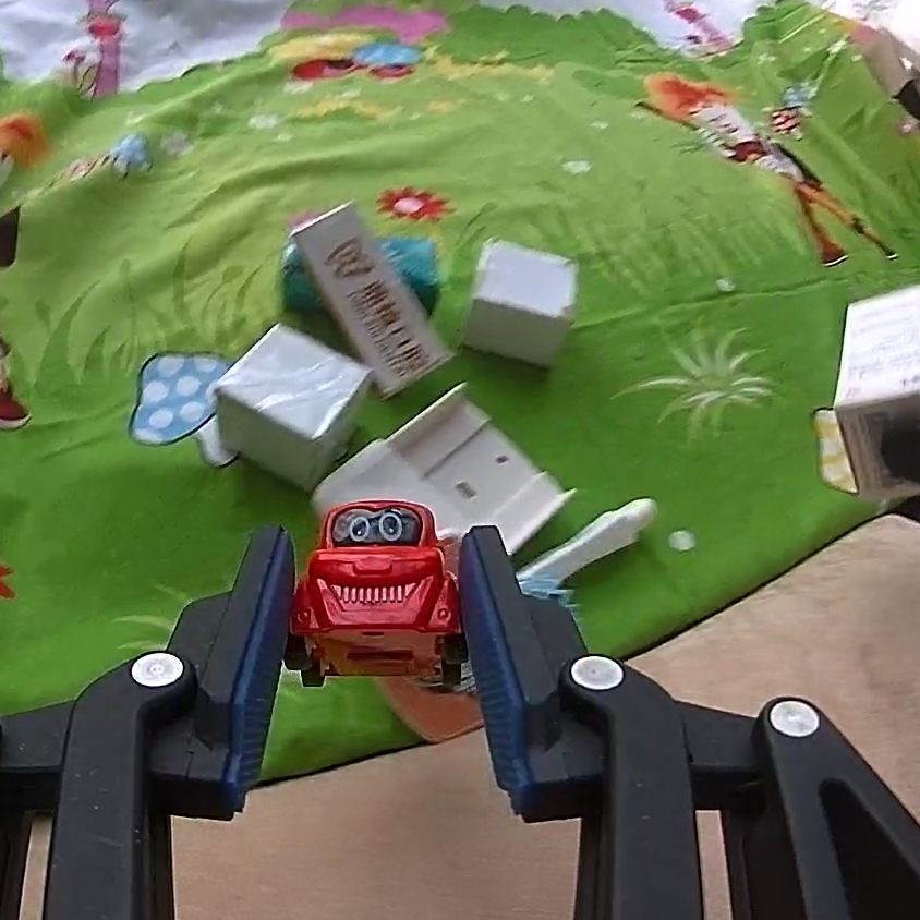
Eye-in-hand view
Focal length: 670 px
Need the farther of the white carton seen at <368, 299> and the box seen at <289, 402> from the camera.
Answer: The white carton.
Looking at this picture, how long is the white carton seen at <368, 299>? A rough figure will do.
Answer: Roughly 8cm.
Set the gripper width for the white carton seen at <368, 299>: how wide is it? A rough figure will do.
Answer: Roughly 3cm.
